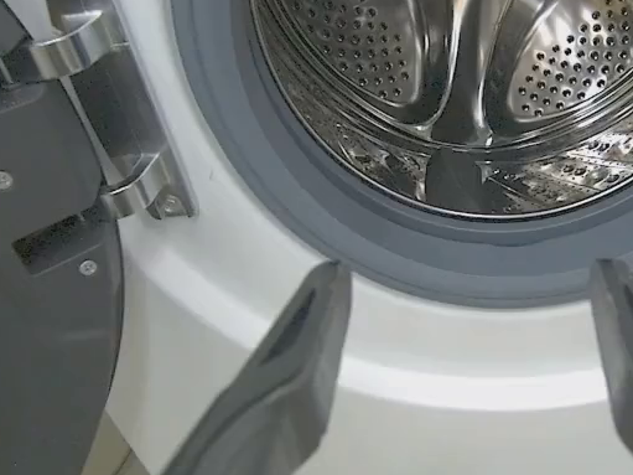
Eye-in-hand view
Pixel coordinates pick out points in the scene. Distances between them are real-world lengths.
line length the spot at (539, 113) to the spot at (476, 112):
0.074 m
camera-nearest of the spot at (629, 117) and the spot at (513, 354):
the spot at (513, 354)
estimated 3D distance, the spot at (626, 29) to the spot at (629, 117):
0.097 m
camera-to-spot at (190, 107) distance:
0.344 m
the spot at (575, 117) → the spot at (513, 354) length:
0.363 m
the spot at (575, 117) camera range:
0.649 m
